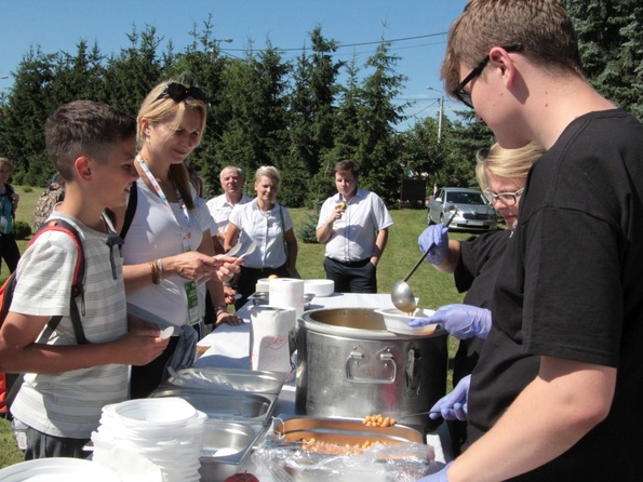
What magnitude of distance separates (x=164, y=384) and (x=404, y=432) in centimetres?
76

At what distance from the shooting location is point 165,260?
204 centimetres

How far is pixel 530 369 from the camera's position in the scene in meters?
1.13

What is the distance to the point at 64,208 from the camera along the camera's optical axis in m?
1.61

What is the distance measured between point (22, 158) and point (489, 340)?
34906 mm

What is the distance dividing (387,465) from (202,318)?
1.51 metres

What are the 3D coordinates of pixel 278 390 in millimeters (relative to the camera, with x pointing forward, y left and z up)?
(1780, 131, -454)

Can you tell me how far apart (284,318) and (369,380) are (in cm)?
51

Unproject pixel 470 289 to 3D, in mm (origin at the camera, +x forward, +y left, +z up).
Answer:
(2089, -526, -170)

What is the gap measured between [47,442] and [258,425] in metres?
0.59

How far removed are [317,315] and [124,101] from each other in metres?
27.5

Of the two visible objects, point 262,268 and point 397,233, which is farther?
point 397,233

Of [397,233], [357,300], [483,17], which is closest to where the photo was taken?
[483,17]

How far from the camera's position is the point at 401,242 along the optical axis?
1444cm

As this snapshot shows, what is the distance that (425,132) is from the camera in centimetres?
2705

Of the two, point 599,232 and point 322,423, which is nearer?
point 599,232

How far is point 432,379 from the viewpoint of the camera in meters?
1.61

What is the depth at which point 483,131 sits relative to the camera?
17144 mm

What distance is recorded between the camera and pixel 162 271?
203cm

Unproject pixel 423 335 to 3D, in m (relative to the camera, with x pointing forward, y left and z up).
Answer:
(1.56, -0.27, -0.25)

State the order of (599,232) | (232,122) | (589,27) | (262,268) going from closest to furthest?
(599,232)
(262,268)
(589,27)
(232,122)

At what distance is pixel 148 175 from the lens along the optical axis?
7.17 ft

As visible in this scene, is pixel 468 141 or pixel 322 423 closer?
pixel 322 423
